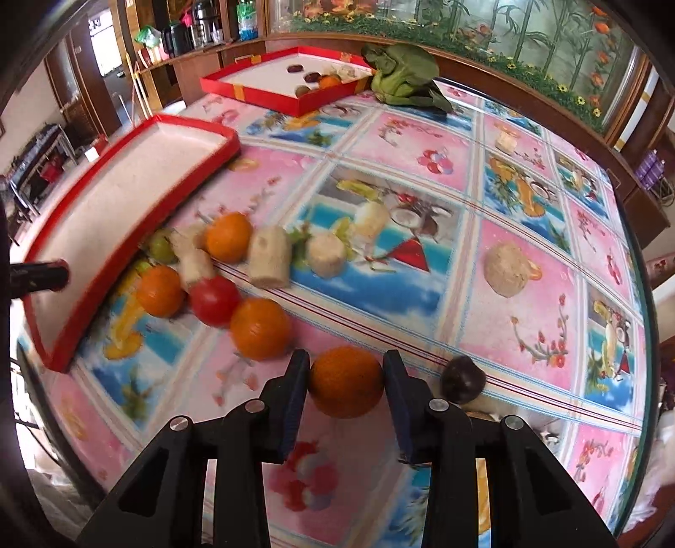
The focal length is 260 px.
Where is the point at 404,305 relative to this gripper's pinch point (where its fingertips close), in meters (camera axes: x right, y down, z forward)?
(0.039, -0.026, 0.041)

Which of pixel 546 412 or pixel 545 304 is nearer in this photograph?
pixel 546 412

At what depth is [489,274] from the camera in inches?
6.91

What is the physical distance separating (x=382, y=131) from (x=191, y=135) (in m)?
0.240

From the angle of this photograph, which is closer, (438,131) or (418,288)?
(418,288)

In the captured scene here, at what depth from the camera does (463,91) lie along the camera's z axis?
0.362m

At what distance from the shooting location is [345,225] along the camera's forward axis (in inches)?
7.78

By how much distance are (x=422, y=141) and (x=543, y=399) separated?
0.292 metres

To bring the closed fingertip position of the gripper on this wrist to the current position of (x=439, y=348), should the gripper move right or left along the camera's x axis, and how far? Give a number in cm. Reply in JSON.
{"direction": "right", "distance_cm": 6.1}

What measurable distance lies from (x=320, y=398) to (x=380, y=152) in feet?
0.785

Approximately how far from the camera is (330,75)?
0.308m

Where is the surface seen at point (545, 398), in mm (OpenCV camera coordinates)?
(154, 83, 141)

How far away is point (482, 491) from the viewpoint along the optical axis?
113mm

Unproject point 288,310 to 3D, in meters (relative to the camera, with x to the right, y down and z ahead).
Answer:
(-0.036, 0.013, 0.166)

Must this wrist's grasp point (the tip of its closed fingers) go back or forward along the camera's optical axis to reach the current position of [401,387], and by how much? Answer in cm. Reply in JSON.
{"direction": "back", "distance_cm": 3.8}

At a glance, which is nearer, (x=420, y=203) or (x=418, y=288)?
(x=418, y=288)

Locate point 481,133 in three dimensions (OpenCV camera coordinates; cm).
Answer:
(20.2, -23.1, 29.3)

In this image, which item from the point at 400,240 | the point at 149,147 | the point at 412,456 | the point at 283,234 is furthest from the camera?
the point at 149,147

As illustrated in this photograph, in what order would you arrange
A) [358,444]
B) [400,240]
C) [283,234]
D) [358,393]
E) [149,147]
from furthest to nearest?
[149,147]
[400,240]
[283,234]
[358,444]
[358,393]

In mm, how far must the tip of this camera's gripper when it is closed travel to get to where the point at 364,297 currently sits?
54

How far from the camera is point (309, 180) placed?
0.719 ft

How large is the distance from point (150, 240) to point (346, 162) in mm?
193

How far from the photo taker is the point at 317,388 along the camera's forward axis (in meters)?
0.111

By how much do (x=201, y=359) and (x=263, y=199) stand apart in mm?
141

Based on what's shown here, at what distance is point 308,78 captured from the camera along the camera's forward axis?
0.314 m

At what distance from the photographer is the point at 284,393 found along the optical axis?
0.291 ft
